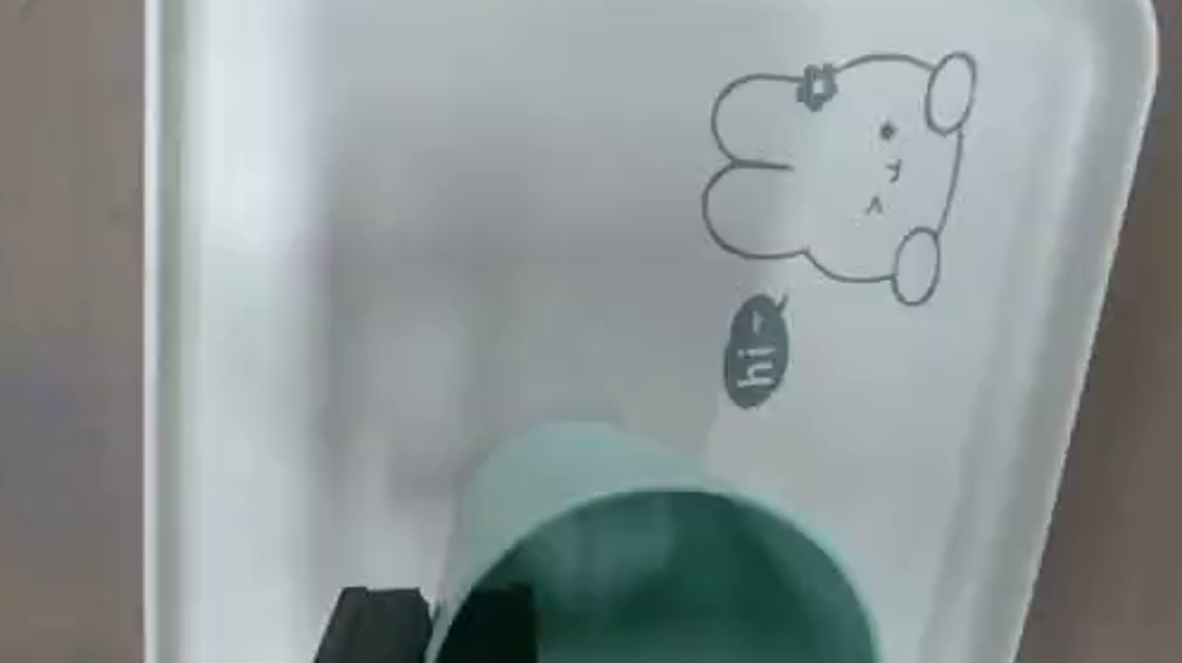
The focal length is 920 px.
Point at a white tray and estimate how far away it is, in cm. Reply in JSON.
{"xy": [445, 55], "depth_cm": 19.8}
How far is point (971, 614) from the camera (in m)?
0.25
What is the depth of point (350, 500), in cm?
22.0
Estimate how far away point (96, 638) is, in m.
0.22
